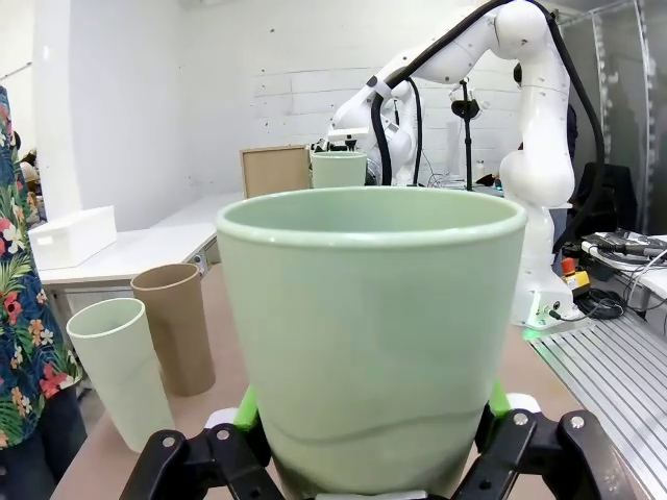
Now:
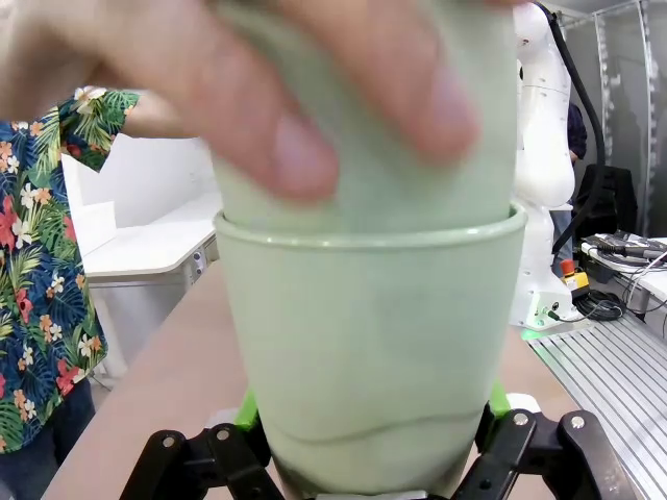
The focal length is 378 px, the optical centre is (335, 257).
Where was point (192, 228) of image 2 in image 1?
[192, 231]
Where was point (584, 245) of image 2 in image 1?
[584, 243]
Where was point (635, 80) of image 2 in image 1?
[632, 78]
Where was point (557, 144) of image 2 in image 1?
[556, 143]
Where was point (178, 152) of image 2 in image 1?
[177, 155]
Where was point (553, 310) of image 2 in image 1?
[555, 310]
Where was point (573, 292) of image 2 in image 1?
[574, 291]
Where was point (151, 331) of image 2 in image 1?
hidden
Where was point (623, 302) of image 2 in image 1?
[624, 300]
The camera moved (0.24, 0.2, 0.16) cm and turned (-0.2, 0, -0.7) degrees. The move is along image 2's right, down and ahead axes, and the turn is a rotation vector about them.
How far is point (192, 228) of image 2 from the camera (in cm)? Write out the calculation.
Match in image 1: (192, 231)
Lens distortion: too large to triangulate
Estimated depth ~ 138.8 cm
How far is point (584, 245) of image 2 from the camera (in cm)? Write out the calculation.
Match in image 1: (584, 243)
Lens distortion: too large to triangulate
Estimated depth ~ 107.7 cm
